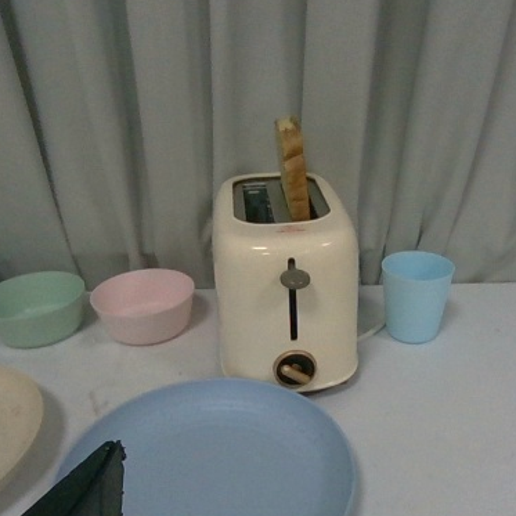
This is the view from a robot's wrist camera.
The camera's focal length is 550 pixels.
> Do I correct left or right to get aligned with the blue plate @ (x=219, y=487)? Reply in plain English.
The side of the gripper that the blue plate @ (x=219, y=487) is on is the left.
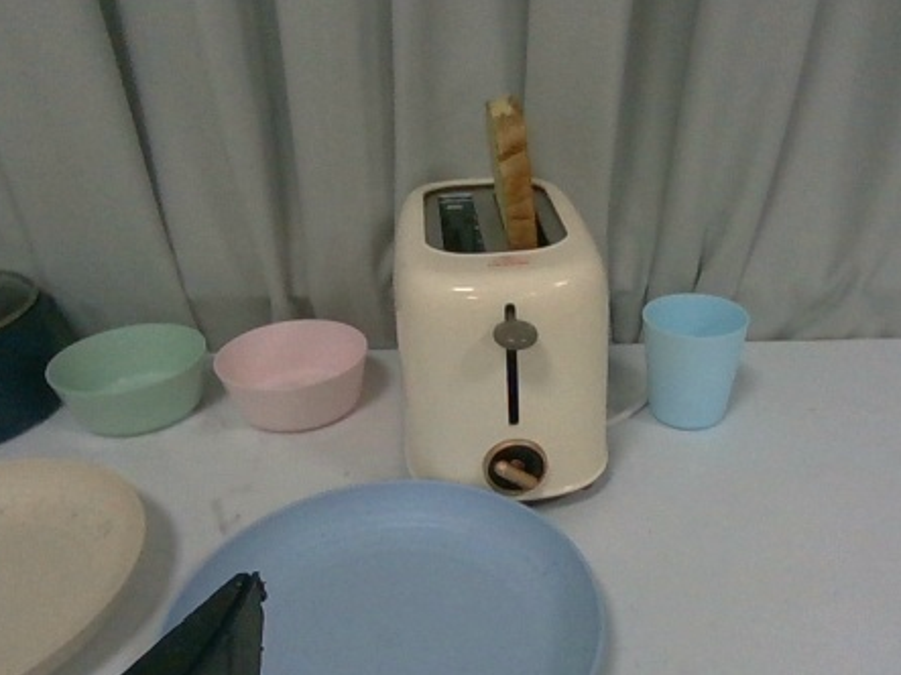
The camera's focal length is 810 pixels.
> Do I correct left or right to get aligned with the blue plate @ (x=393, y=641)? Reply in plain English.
The side of the gripper that the blue plate @ (x=393, y=641) is on is the left.
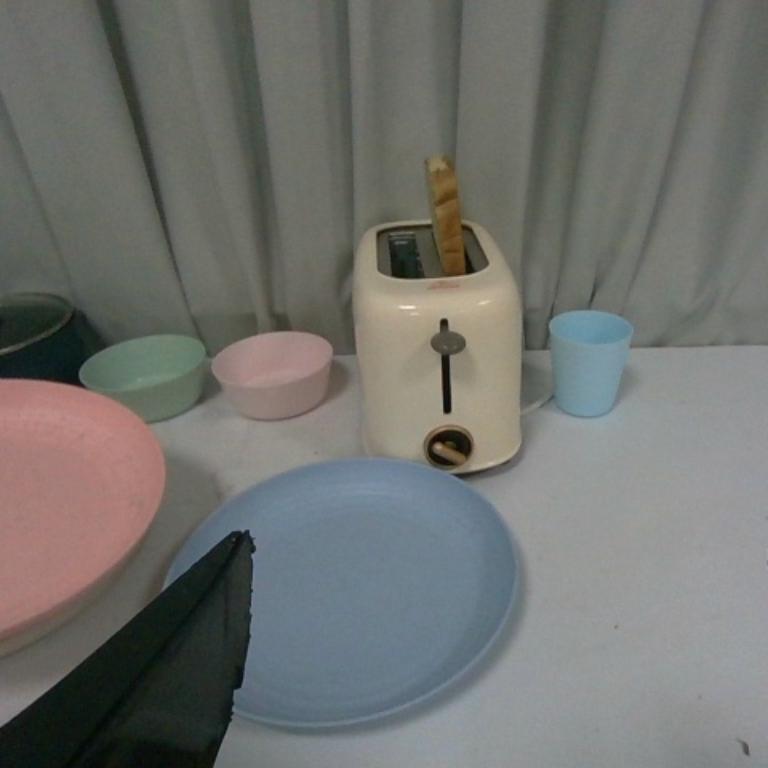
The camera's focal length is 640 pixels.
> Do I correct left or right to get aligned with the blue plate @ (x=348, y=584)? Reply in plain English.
The side of the gripper that the blue plate @ (x=348, y=584) is on is the left.
